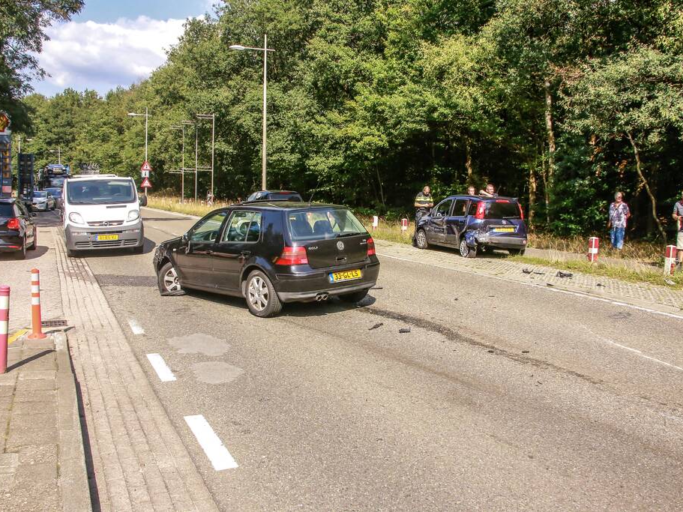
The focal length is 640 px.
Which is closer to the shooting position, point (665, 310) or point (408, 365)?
point (408, 365)

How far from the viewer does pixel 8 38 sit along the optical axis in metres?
24.5

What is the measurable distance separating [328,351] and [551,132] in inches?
749

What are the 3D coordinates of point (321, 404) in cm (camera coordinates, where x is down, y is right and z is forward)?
(126, -17, 545)

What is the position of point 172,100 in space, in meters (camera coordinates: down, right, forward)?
(-19.12, -20.68, 79.26)

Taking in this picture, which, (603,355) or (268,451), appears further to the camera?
(603,355)

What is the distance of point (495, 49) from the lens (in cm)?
2278

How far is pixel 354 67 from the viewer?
117ft

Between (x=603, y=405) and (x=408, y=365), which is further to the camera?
(x=408, y=365)

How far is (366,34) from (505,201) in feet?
73.6

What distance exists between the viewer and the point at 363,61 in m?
35.6

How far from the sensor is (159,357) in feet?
22.8

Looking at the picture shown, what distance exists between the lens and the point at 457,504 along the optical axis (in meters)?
3.73

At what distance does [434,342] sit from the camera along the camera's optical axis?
759cm

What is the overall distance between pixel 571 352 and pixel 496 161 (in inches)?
970

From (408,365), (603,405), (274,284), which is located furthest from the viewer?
(274,284)

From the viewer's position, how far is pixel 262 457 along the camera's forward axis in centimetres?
441

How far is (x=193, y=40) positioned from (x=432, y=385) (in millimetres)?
73137

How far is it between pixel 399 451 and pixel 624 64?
1556cm

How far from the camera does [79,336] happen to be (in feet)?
25.6

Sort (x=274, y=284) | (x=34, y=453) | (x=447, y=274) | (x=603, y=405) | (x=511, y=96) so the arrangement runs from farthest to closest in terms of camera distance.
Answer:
(x=511, y=96)
(x=447, y=274)
(x=274, y=284)
(x=603, y=405)
(x=34, y=453)

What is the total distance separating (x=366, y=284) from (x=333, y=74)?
2956 centimetres

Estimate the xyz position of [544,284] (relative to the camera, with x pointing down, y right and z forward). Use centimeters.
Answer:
(56, 401, 1264)
